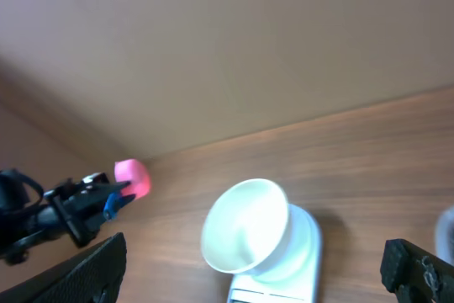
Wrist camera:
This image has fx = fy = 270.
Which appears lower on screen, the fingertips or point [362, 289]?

Point [362, 289]

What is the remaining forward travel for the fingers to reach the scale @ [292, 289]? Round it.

Approximately 22 cm

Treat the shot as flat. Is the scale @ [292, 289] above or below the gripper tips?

Below

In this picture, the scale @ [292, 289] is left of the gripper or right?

Right

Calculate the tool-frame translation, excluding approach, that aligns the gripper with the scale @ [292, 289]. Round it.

Right: 5 cm, down: 30 cm

